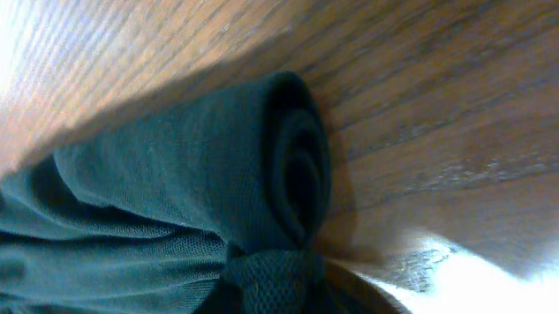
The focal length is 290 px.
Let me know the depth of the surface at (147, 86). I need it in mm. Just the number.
102
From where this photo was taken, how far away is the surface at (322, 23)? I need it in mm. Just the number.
67
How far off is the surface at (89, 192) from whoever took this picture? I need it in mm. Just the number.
120
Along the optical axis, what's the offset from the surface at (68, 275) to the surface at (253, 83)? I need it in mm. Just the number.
-85
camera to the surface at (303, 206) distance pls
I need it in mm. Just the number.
82
